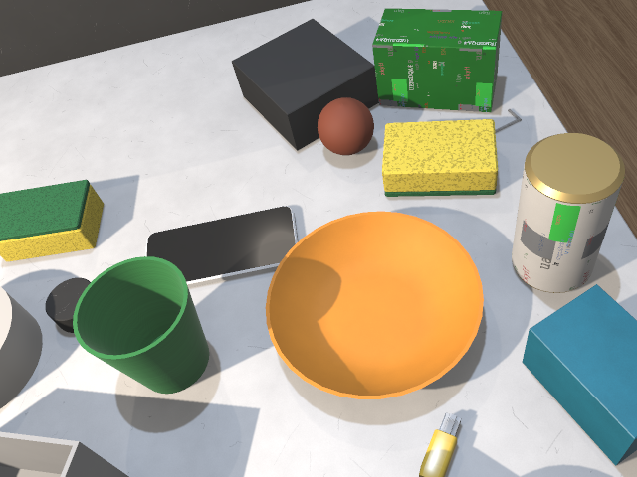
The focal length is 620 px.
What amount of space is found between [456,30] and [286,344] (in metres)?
0.346

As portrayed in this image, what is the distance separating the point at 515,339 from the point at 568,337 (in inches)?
2.65

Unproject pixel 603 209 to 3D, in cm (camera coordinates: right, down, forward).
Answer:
(19.4, -2.0, 41.2)

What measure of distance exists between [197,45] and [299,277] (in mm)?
409

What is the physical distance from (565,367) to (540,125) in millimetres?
293

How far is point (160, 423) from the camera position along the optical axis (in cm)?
48.7

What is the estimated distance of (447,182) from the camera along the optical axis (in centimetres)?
56.0

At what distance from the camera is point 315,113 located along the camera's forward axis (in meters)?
0.624

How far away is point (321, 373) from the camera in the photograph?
47.0 cm

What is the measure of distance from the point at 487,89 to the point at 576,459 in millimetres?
357

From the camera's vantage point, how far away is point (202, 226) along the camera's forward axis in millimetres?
593

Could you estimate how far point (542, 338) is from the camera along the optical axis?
0.417m

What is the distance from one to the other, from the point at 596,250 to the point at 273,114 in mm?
348

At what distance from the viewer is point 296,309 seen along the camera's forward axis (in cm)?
51.3

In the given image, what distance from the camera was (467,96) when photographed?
623 mm

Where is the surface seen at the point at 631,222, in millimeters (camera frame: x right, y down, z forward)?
(657, -35, 1269)

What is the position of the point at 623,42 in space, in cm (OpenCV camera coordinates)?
(80.9, -52.2, 160.5)

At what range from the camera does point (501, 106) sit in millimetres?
634
